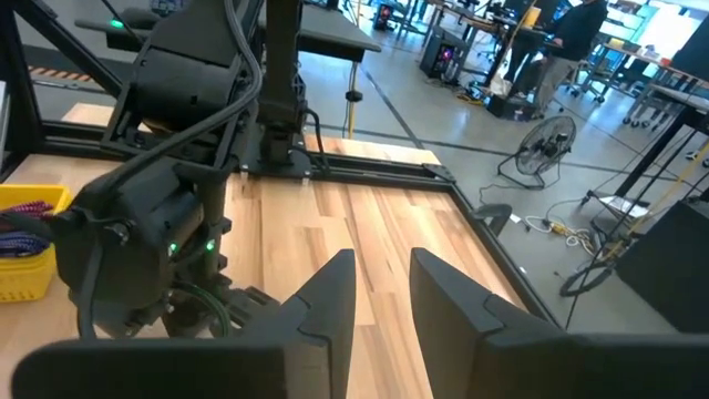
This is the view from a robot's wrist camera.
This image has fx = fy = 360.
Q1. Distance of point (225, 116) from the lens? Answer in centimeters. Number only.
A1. 22

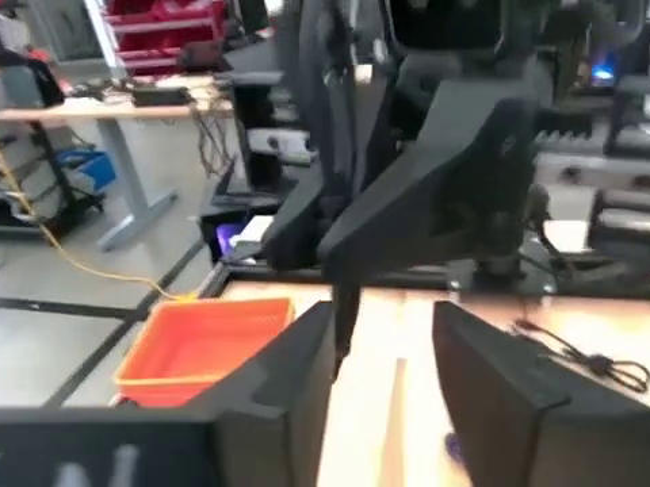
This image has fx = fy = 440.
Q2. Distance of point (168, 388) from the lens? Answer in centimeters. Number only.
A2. 39

